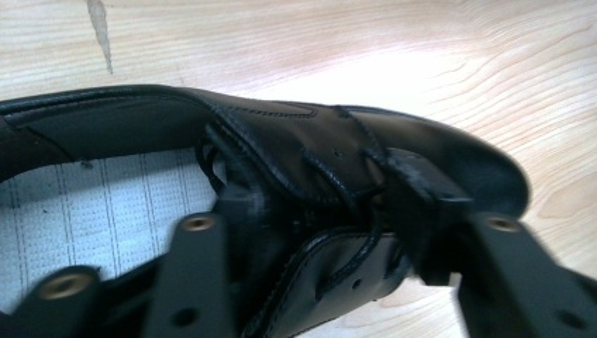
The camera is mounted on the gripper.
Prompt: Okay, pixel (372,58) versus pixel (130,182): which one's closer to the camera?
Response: Pixel (130,182)

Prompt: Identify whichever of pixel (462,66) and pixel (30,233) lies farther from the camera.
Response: Pixel (462,66)

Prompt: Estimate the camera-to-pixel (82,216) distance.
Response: Approx. 5.9 in

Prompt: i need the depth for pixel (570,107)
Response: Approx. 10.1 in

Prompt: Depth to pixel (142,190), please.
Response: Approx. 6.3 in

